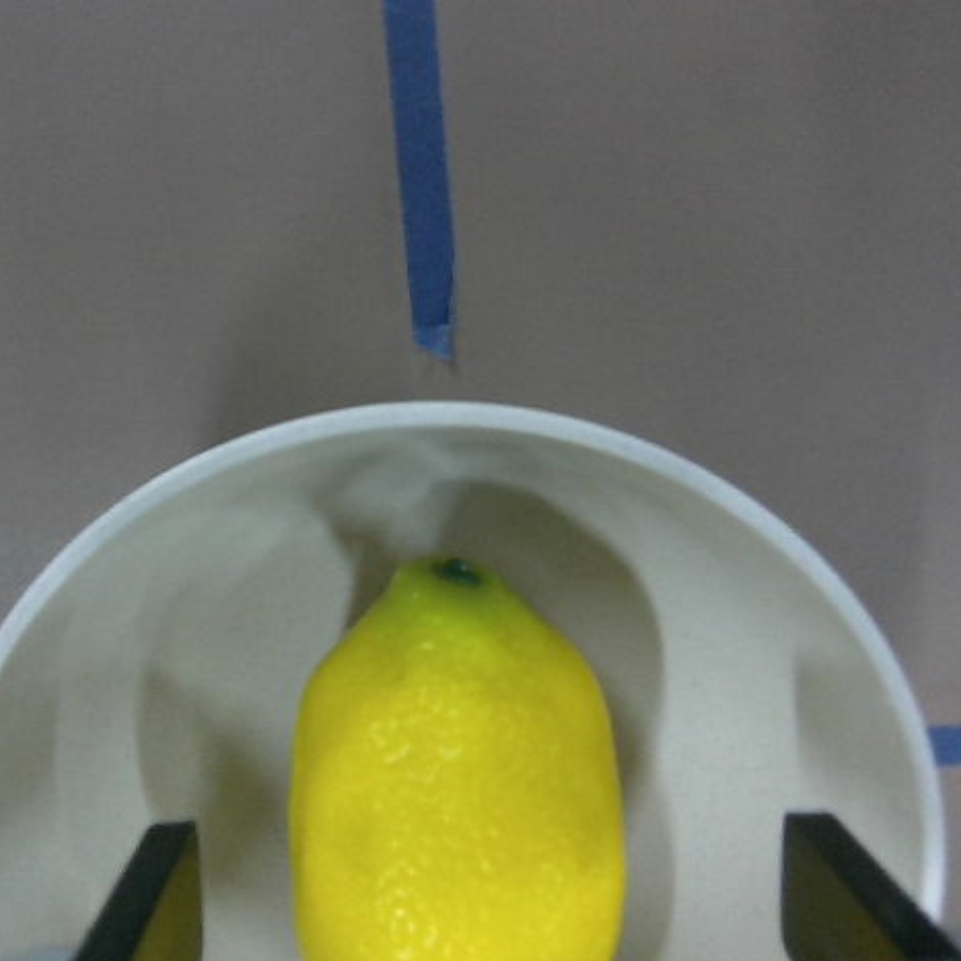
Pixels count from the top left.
How far back from the lens is the lemon (centimetres)? Answer in JSON. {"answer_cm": 15.0}
what's the in-plane offset to the lemon from the tool tip's line
Answer in centimetres. Answer in JSON. Count right and up as positive. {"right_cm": -0.5, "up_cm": 0.8}
